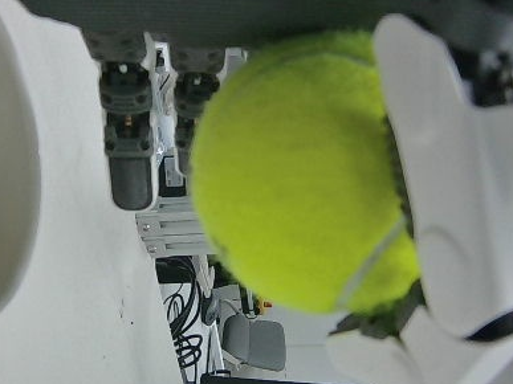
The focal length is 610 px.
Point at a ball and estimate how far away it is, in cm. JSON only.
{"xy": [305, 174], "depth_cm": 10.7}
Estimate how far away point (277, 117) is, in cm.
10.6
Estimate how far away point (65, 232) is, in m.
0.457
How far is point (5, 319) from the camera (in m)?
0.359
